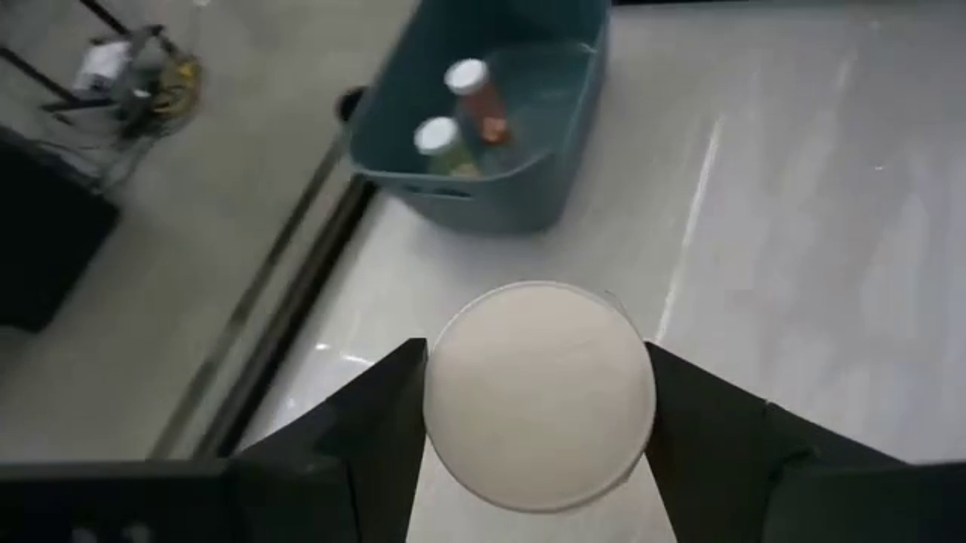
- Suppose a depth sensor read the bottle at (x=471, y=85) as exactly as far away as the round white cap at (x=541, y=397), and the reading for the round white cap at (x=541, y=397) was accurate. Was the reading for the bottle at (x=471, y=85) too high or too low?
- Too low.
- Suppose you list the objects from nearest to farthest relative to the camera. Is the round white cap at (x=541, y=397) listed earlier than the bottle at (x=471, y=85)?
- Yes.
